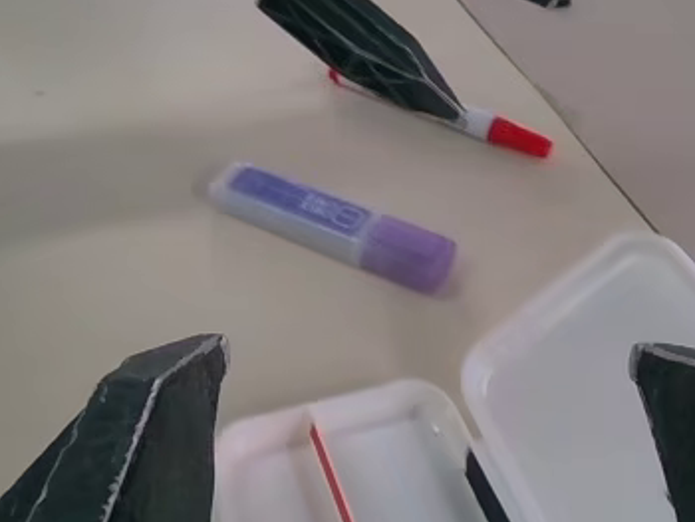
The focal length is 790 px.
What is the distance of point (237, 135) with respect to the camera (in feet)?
1.303

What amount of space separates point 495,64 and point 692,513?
39.7cm

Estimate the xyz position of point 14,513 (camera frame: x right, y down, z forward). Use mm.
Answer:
(-27, 20, 64)

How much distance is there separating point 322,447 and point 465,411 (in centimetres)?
5.6

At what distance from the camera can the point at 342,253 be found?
33.4cm

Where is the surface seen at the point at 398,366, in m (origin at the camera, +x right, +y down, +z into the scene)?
(0.020, 0.040, 0.301)

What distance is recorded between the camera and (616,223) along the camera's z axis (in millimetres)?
362

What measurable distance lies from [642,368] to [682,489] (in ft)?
0.053

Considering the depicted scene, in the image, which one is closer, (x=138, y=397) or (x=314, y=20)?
(x=138, y=397)

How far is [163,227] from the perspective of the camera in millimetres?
351

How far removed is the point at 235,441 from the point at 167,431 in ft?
0.666

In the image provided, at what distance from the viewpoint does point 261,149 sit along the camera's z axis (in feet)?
1.280

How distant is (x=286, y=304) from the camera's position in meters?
0.321

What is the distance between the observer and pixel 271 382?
0.294 m

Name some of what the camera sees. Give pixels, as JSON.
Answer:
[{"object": "red marker", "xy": [465, 118]}]

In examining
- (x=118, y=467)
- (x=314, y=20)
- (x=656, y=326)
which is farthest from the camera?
(x=314, y=20)

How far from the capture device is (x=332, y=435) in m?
0.277

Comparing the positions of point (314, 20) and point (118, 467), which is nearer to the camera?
point (118, 467)
